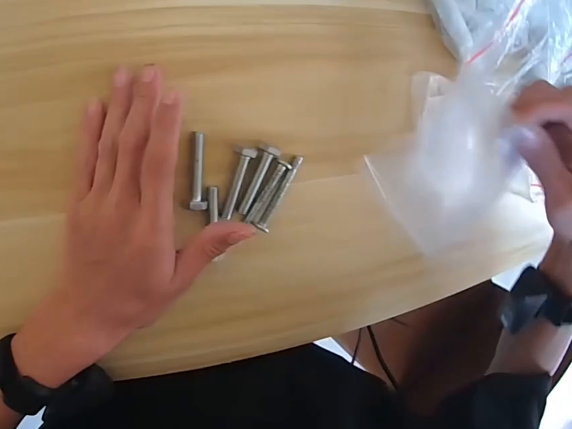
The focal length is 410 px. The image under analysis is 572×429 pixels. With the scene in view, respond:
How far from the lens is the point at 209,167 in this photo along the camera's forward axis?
297 millimetres

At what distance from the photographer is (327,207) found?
350 mm

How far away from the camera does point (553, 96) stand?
198mm

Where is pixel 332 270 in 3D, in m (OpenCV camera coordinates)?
(0.042, 0.050, 0.365)

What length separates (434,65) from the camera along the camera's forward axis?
0.35 meters

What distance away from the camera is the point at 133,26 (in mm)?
244

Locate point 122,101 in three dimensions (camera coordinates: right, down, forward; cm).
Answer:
(-10.8, -7.6, 25.1)

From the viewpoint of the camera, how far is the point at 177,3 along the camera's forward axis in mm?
250

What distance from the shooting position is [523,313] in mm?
309

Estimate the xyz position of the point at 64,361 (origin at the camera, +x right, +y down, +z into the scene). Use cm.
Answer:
(-14.3, 10.3, 23.3)

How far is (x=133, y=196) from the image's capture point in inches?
9.37

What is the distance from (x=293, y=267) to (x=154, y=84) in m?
0.19

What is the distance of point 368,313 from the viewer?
0.40 m
